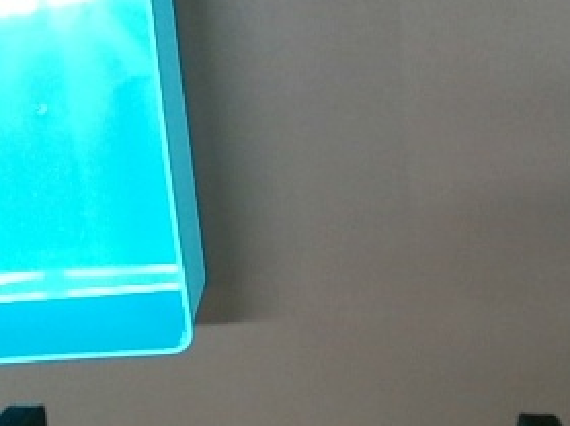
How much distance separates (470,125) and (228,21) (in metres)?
0.198

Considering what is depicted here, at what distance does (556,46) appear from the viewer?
1.874 ft

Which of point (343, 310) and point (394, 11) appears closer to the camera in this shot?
point (394, 11)

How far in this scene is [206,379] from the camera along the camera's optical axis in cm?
65.9

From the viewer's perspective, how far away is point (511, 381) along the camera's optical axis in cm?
63.6

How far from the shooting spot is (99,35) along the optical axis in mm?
601

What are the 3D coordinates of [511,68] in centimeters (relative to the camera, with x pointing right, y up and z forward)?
(16.9, 10.8, 57.8)

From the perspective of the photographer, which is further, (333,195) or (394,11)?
(333,195)

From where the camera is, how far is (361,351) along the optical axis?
0.641 meters

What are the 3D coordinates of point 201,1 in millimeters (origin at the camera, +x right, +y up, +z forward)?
(-61, 158, 587)

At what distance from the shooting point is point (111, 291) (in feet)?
2.129

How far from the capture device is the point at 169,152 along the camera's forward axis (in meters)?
0.523

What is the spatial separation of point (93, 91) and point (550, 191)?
14.09 inches

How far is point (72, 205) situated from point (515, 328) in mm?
362

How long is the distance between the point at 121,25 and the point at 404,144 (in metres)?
0.232

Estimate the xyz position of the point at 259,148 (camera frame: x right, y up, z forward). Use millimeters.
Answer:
(-19, 50, 610)

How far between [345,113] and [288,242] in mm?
111

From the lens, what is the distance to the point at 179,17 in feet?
1.940

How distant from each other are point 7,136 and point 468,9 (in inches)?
14.40

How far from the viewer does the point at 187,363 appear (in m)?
0.657

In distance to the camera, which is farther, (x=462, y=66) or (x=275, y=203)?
(x=275, y=203)
